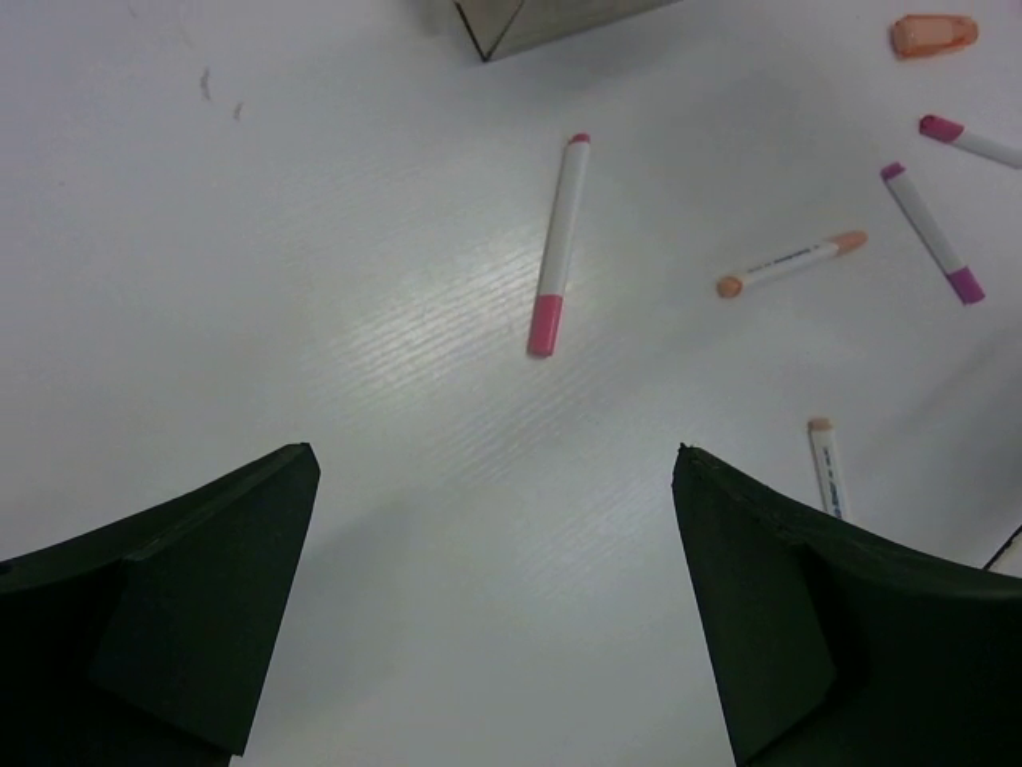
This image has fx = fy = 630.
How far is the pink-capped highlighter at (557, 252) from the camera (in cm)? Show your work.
Real size ≈ 12.4 cm
Edges: (539, 354), (579, 133)
Size in the image = sqrt((579 - 539)^2 + (354 - 133)^2) = 225 px
Depth = focal length * real size / size in the image = 630 * 12.4 / 225 = 34.7 cm
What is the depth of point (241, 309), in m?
0.27
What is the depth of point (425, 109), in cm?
31.2
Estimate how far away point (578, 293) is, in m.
0.34
